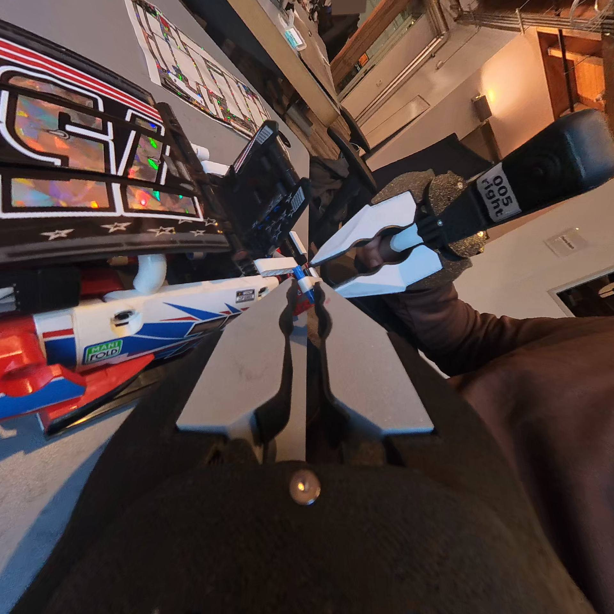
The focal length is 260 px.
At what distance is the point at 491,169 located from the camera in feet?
0.64

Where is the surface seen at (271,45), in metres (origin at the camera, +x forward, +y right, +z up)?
(0.397, -0.054, 0.402)

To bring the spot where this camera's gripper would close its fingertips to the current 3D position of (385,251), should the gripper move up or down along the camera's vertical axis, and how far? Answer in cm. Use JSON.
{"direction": "up", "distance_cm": 3.7}

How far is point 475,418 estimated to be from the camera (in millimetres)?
66

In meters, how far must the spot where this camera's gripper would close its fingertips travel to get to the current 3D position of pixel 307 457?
0.13

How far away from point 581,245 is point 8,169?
311.7 cm

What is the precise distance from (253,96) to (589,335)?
54.3 cm

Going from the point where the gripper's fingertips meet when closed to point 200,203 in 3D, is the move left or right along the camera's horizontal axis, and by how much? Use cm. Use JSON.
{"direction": "left", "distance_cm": 3.9}

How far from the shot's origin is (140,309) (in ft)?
0.28

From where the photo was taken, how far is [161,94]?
231 mm

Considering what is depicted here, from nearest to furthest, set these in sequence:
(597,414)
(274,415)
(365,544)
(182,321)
(365,544) < (274,415) < (182,321) < (597,414)

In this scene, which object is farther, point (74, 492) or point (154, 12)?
point (154, 12)

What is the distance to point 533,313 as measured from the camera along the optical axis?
208.6 cm

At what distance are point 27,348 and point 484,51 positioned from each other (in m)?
6.43

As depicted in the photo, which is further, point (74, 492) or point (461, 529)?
point (74, 492)

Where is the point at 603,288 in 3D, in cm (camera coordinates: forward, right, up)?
(190.5, 219.1, 13.4)

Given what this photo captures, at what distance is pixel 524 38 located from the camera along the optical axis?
148.33 inches

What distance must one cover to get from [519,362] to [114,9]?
525 mm

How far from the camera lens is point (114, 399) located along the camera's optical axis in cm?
10.0

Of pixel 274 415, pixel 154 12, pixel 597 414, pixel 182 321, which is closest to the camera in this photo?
pixel 274 415

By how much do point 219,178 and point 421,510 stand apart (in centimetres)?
16.7

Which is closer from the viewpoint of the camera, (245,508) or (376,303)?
(245,508)

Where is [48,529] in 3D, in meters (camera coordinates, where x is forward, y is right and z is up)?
(0.081, -0.082, -0.070)

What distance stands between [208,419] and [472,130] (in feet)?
22.35

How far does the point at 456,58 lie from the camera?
177.74 inches

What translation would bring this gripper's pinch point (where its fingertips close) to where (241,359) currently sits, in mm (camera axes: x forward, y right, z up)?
(-69, -21, -32)

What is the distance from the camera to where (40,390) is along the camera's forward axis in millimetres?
65
